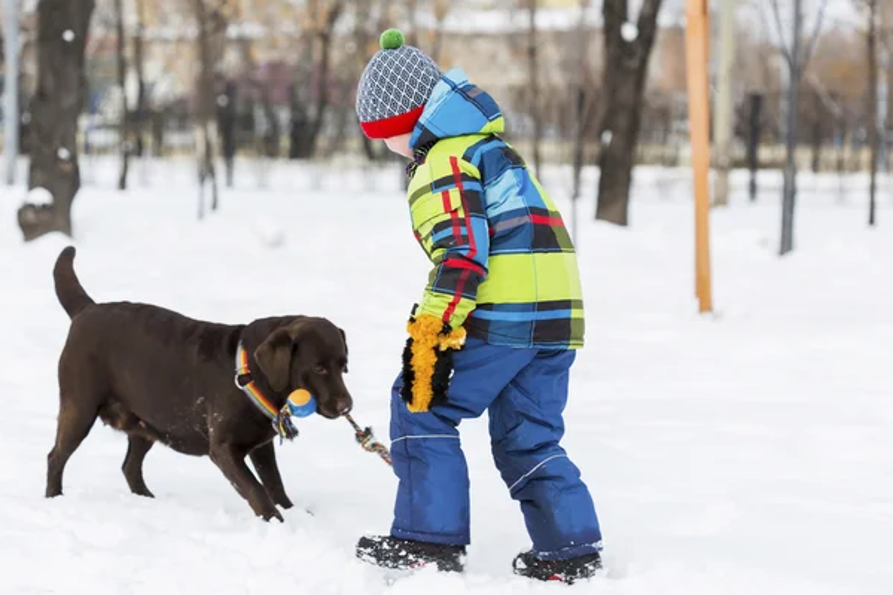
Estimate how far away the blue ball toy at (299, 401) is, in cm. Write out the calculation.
Edge pixels: (286, 403), (316, 403)
Real size ≈ 9.9 cm
Apparent size = 316 − 286 = 30 px
Focal length ≈ 1310 px
Distance = focal length × real size ÷ apparent size = 1310 × 9.9 ÷ 30 = 432.3 cm
